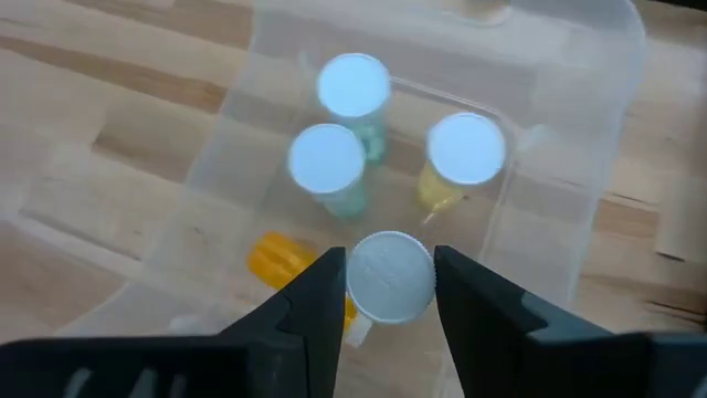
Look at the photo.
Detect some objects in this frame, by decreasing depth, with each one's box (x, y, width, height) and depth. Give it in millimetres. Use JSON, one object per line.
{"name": "clear plastic bin", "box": [65, 0, 579, 397], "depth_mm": 202}
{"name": "orange bottle", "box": [247, 231, 110, 98], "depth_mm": 171}

